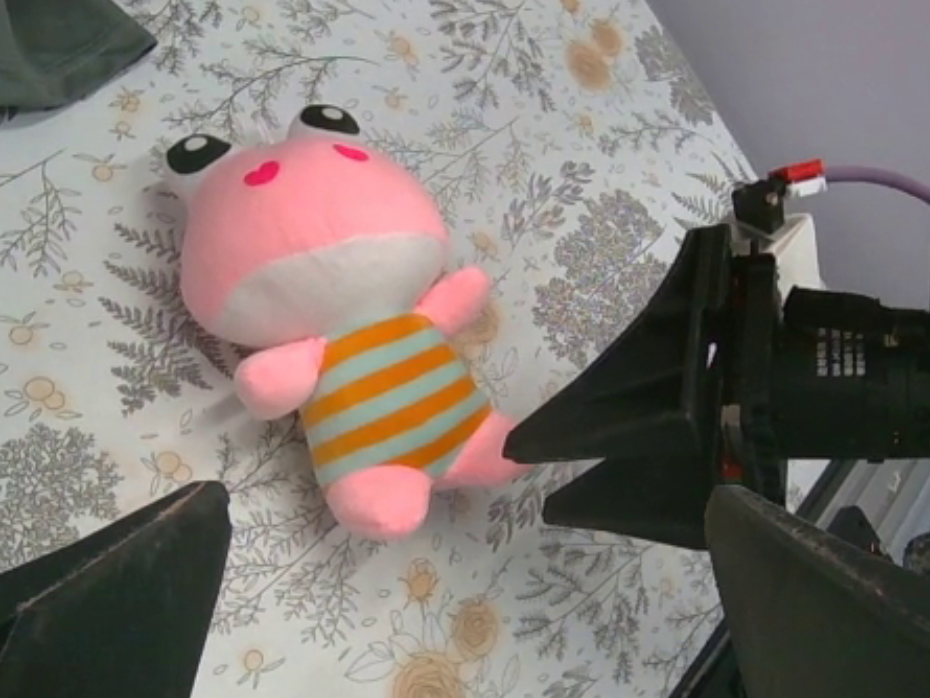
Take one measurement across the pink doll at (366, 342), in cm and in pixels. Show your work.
Real size ≈ 16.8 cm
Endpoints: (253, 147), (449, 485)
Size in pixels = √((449 − 253)² + (485 − 147)²) = 391 px
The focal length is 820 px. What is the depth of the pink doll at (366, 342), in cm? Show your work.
Distance = focal length × real size / size in pixels = 820 × 16.8 / 391 = 35.2 cm
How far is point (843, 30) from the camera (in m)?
0.617
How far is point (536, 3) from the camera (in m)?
0.576
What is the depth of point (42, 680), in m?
0.087
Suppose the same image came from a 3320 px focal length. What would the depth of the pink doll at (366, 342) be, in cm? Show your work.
Distance = focal length × real size / size in pixels = 3320 × 16.8 / 391 = 142.6 cm
